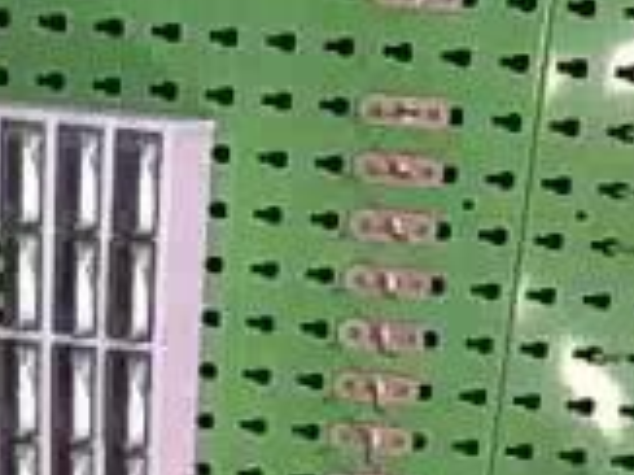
depth at the point at (x=122, y=348) - 0.615m
the point at (x=149, y=223) depth from viewpoint - 0.596m
camera-to-point at (x=87, y=461) distance - 0.628m
distance camera to the point at (x=507, y=44) - 0.713m
depth of the point at (x=254, y=274) - 0.757m
measured depth of the point at (x=367, y=103) - 0.726m
